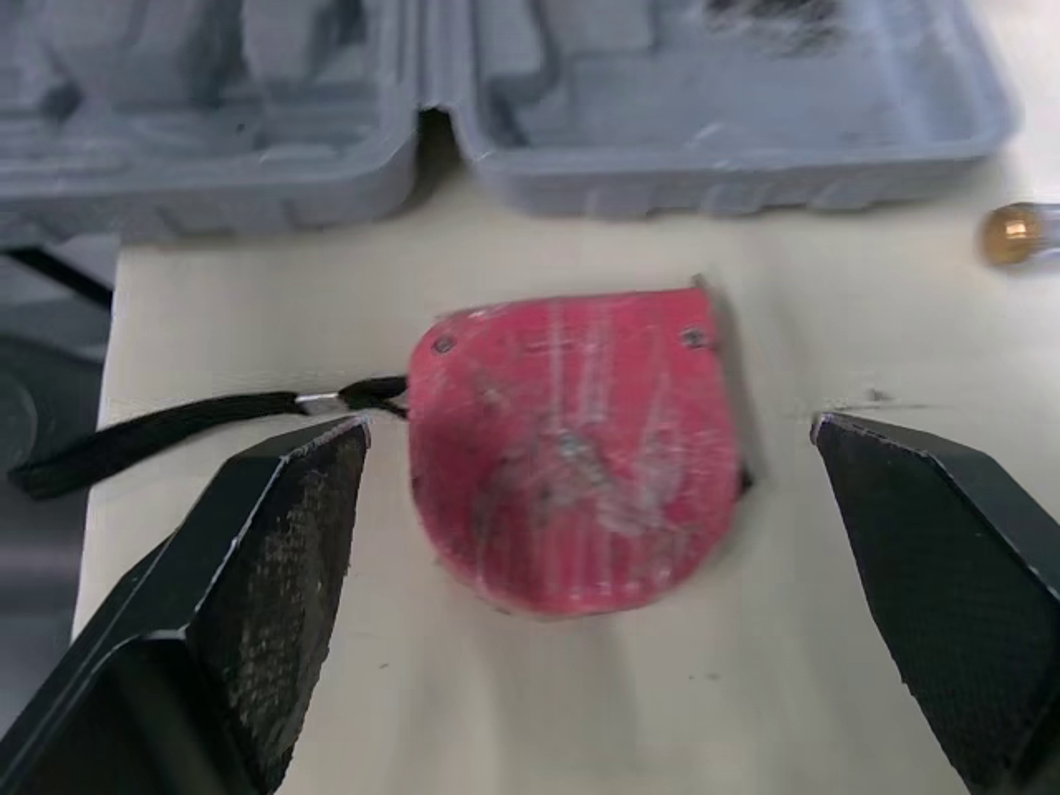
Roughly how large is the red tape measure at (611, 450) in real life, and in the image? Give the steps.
Real size ≈ 6.1 cm
Edge pixels: (409, 474), (736, 436)
Apparent size = √((736 − 409)² + (474 − 436)²) = 329 px
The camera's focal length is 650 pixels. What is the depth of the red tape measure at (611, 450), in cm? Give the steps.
Depth = focal length × real size ÷ apparent size = 650 × 6.1 ÷ 329 = 12.1 cm
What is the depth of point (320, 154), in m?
0.143
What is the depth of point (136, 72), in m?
0.155
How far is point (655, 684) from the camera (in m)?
0.117
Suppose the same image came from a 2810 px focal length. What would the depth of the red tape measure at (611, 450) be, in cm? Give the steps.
Depth = focal length × real size ÷ apparent size = 2810 × 6.1 ÷ 329 = 52.1 cm
